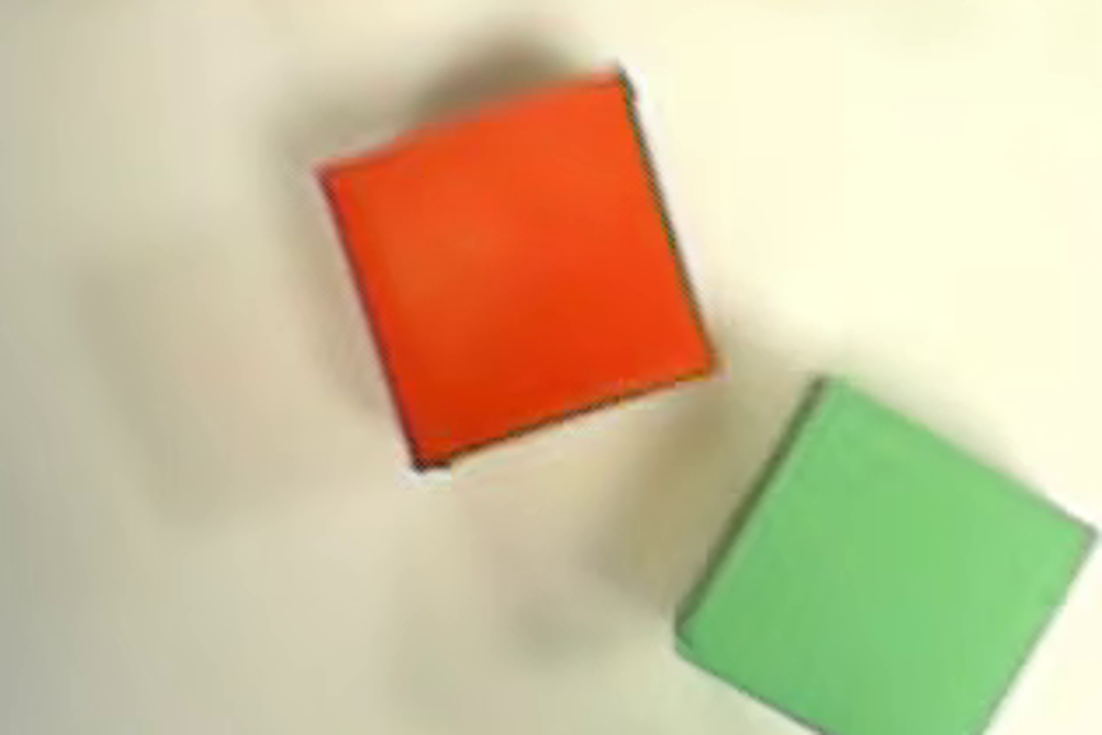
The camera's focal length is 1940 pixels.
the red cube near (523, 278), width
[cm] ~2.1 cm
